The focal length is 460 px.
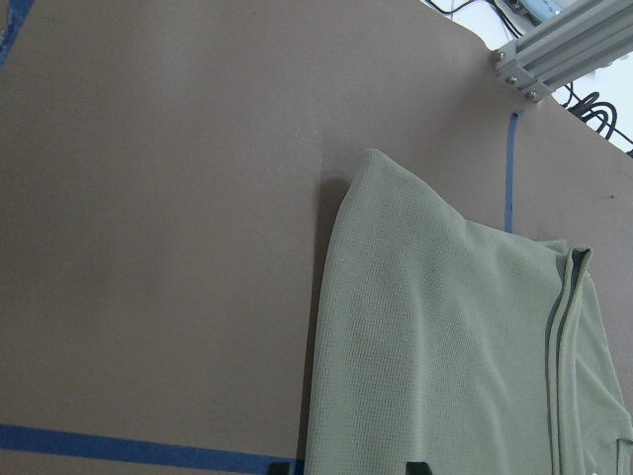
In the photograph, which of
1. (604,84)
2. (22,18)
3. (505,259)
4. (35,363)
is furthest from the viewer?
(604,84)

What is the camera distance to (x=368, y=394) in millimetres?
298

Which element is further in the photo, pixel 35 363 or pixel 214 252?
pixel 214 252

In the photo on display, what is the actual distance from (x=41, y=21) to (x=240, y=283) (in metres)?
0.180

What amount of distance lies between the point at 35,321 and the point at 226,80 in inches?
7.12

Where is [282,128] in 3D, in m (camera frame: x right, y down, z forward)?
(-0.024, -0.077, 0.315)

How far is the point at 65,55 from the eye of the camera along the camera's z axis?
0.250m

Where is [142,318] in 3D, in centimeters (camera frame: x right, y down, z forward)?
(-9.1, 4.1, 24.0)

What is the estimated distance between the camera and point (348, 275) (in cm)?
31.2

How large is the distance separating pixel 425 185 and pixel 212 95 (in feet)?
0.546

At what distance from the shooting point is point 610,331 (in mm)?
477

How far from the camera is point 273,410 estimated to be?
26.7 cm

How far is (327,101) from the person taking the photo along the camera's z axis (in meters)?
0.343

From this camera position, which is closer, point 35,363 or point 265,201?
point 35,363

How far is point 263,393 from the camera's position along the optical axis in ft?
0.872

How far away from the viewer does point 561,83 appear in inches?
18.12

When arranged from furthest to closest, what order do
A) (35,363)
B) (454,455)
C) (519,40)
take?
(519,40) → (454,455) → (35,363)

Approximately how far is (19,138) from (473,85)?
380 millimetres

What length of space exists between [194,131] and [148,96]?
0.104 feet

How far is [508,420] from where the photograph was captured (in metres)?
0.364

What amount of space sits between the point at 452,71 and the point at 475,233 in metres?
0.156

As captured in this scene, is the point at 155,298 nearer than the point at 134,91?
Yes

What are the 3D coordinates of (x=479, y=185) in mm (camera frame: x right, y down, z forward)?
(146, -49, 415)
